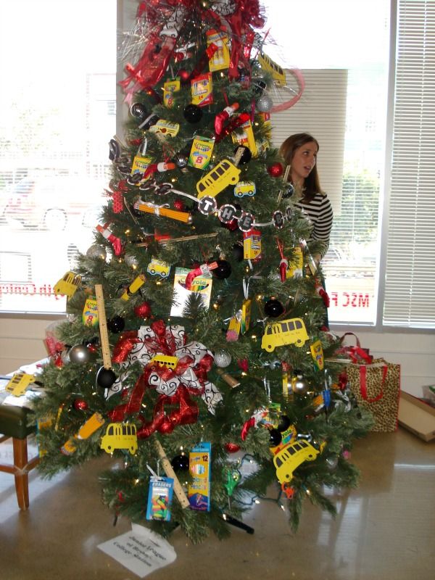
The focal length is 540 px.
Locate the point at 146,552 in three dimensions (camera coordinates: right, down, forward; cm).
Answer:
(-25, 91, 188)

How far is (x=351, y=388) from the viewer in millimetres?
2912

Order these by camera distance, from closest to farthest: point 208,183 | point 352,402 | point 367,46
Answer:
1. point 208,183
2. point 352,402
3. point 367,46

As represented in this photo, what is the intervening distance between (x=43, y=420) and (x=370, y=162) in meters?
2.58

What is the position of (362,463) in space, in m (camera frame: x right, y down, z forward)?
(0.70, 0.84, 2.61)

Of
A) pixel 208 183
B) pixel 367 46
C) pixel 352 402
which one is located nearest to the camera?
pixel 208 183

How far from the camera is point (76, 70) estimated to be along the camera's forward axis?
139 inches

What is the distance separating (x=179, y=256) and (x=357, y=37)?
2384mm

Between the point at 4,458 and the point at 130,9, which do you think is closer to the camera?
the point at 4,458

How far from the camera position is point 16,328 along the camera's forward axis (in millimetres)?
3688

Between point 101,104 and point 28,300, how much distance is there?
4.67 feet

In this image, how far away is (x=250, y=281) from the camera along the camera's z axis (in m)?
1.86

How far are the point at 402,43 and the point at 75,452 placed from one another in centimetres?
303

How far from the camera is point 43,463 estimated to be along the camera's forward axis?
1.88 metres

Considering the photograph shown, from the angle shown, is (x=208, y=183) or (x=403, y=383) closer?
(x=208, y=183)

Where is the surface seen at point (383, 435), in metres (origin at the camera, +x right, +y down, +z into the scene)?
(0.91, 0.79, 2.95)

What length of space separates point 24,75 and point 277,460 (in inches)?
119

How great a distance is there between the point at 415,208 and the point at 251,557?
2.42 metres

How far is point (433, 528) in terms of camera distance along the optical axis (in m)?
2.08

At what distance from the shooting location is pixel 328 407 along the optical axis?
2.01 meters

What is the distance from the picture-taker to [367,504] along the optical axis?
225 centimetres

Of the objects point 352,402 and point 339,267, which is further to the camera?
point 339,267

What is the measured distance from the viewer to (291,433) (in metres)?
1.84
